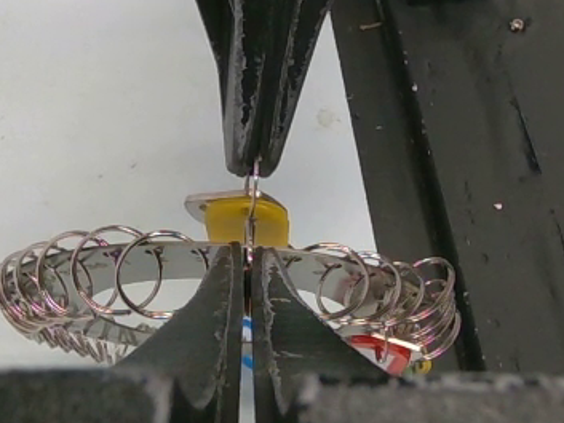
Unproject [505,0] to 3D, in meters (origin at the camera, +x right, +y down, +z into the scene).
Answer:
(0.147, -0.139, 0.411)

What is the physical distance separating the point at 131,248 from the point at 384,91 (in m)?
0.269

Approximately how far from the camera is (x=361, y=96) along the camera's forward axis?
1.293ft

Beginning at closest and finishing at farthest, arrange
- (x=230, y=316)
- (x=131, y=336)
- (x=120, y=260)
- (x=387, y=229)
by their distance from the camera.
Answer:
(x=230, y=316) → (x=120, y=260) → (x=131, y=336) → (x=387, y=229)

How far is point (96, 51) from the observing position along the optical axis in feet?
1.356

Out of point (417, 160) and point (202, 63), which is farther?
point (202, 63)

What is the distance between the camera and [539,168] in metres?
0.364

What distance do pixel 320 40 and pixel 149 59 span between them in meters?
0.114

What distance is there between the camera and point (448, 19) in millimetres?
406

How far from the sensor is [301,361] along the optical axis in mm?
82

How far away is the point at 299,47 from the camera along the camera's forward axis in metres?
0.135

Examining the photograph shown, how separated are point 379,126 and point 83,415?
1.194ft

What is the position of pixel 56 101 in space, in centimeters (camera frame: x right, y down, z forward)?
(-14.7, -7.2, 39.9)

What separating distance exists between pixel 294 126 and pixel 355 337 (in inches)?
8.19

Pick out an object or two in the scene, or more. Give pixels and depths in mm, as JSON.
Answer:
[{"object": "yellow-orange tag", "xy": [246, 221], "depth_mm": 163}]

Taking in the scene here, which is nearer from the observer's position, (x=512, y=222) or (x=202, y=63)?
(x=512, y=222)

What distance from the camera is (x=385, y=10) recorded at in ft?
1.368

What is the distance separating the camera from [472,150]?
369 millimetres
